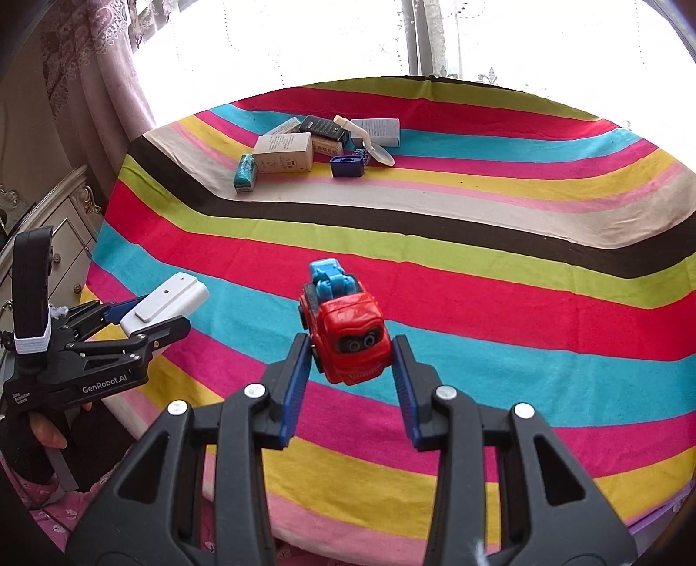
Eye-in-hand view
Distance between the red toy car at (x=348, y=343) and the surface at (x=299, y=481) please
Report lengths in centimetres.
11.6
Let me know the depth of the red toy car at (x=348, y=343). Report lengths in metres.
0.101
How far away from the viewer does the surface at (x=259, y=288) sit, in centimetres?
26.0
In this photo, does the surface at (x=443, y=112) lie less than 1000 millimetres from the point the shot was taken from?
yes
